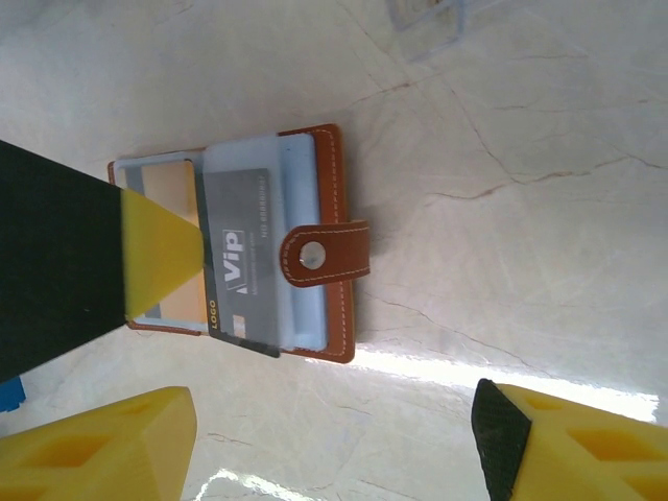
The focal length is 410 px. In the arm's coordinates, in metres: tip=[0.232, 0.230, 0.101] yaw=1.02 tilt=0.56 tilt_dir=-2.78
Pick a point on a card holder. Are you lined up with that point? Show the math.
Card holder: at (339, 239)
Where the gripper would land: (430, 308)
Error right in the picture ≈ -0.027 m
Error up in the picture ≈ 0.032 m
Picture right, in the arm's axes = (cos(yaw), sin(yaw)) = (cos(1.02), sin(1.02)) = (0.523, 0.852)
Picture up, in the arm's axes = (-sin(yaw), cos(yaw)) = (-0.852, 0.523)
Move = error right · picture right + error up · picture up = -0.027 · (0.523, 0.852) + 0.032 · (-0.852, 0.523) = (-0.041, -0.006) m
New position = tip + move = (0.232, 0.230) + (-0.041, -0.006) = (0.191, 0.224) m
Length of the move = √((-0.041)² + (-0.006)²) = 0.041 m
Lined up (within 0.02 m)? 0.041 ≥ 0.02, so no
